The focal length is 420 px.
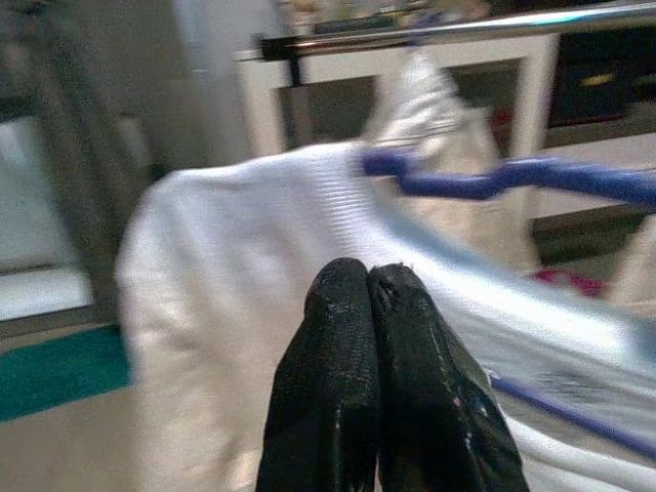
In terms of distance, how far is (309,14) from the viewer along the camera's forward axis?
3.621 ft

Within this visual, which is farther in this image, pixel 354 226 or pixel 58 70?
pixel 58 70

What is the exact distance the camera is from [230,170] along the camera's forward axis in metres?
0.157

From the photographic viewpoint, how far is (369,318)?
0.073 metres

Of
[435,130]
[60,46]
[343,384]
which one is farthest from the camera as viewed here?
[60,46]

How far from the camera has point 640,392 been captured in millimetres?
144

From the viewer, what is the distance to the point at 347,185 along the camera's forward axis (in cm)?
14.5

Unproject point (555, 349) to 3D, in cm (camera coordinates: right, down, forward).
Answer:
(7.8, 3.5, 14.7)

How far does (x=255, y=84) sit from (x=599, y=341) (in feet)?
2.839

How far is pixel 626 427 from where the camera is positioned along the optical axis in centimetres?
14.8

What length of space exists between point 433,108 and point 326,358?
41.0 centimetres

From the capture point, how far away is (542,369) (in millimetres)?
149

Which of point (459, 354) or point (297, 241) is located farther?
point (297, 241)

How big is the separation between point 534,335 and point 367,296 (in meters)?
0.097

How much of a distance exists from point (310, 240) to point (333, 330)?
0.089 m

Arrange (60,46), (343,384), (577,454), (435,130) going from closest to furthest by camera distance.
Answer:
(343,384)
(577,454)
(435,130)
(60,46)

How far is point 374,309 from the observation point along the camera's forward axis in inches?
3.05

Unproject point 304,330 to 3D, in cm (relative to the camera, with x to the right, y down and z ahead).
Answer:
(-0.5, 1.4, 7.2)

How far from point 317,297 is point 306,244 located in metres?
0.081

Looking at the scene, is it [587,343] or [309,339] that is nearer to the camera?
[309,339]

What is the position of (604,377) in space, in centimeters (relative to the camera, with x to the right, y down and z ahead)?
(9.5, 4.5, 14.6)

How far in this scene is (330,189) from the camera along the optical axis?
14.6 centimetres

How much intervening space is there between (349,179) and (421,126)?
308 millimetres
